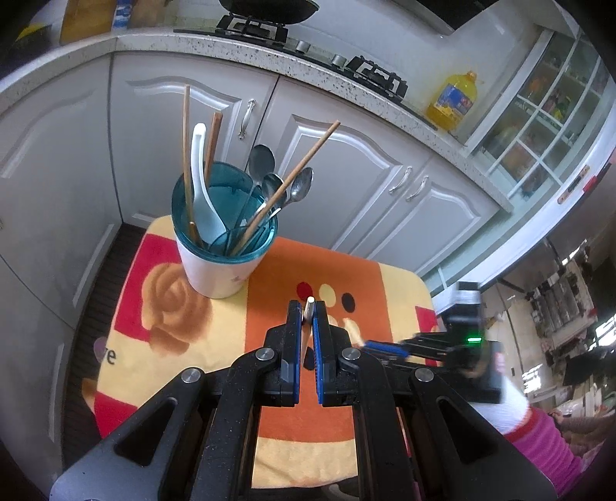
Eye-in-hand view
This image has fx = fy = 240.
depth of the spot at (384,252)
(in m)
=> 0.905
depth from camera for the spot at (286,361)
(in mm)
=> 77
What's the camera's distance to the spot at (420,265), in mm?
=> 985
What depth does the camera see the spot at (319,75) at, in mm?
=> 388
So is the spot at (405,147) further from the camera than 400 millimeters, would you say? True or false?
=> True
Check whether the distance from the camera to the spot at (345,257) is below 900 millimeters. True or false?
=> True
